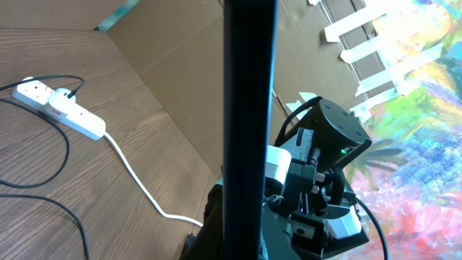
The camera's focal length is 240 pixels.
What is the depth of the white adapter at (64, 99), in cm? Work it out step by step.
Physical size ≈ 7.3 cm
Endpoints: (55, 118), (69, 90)
Size in the image = √((69 − 55)² + (118 − 90)²) = 31 px
Distance from the camera = focal length × physical size / size in the image = 240 × 7.3 / 31 = 56.5 cm
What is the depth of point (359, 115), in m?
0.961
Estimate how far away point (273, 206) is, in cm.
18.8
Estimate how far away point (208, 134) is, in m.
1.054
